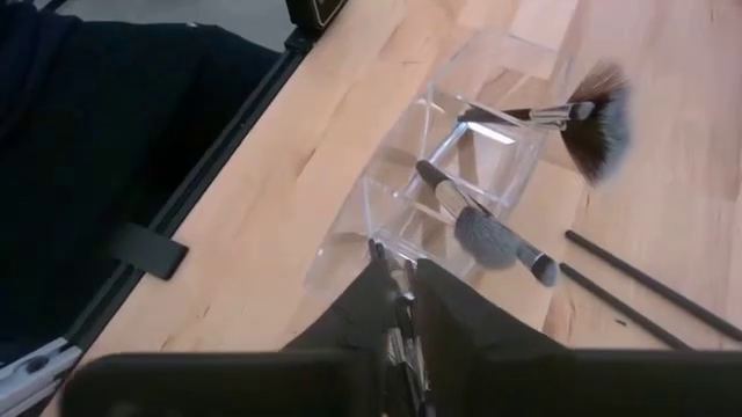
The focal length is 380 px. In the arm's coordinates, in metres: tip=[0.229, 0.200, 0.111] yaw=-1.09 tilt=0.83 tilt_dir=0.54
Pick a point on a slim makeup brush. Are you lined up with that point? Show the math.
Slim makeup brush: pixel (591, 119)
Spot straight below the gripper: (400, 340)
Gap right in the picture ~ 0.075 m
Gap up in the picture ~ 0.064 m
Picture right, in the arm's axes = (cos(yaw), sin(yaw)) = (cos(-1.09), sin(-1.09)) = (0.462, -0.887)
Picture up, in the arm's axes = (-sin(yaw), cos(yaw)) = (0.887, 0.462)
Move = gap right * picture right + gap up * picture up = 0.075 * (0.462, -0.887) + 0.064 * (0.887, 0.462) = (0.091, -0.037) m
New position = tip + move = (0.229, 0.200) + (0.091, -0.037) = (0.320, 0.163) m
Length of the move = sqrt(0.091**2 + (-0.037)**2) = 0.098 m
Lined up (within 0.02 m)? 0.098 >= 0.02, so no
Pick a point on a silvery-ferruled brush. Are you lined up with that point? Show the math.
Silvery-ferruled brush: pixel (490, 242)
Spot straight below the gripper: (400, 340)
Gap right in the picture ~ 0.032 m
Gap up in the picture ~ 0.017 m
Picture right, in the arm's axes = (cos(yaw), sin(yaw)) = (cos(-1.09), sin(-1.09)) = (0.462, -0.887)
Picture up, in the arm's axes = (-sin(yaw), cos(yaw)) = (0.887, 0.462)
Move = gap right * picture right + gap up * picture up = 0.032 * (0.462, -0.887) + 0.017 * (0.887, 0.462) = (0.030, -0.021) m
New position = tip + move = (0.229, 0.200) + (0.030, -0.021) = (0.259, 0.179) m
Length of the move = sqrt(0.030**2 + (-0.021)**2) = 0.037 m
Lined up (within 0.02 m)? 0.037 >= 0.02, so no
